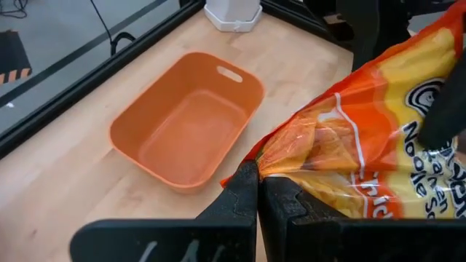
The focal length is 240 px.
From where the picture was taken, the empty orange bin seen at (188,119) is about 0.397 m away.
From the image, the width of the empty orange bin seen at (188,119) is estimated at 0.150 m.
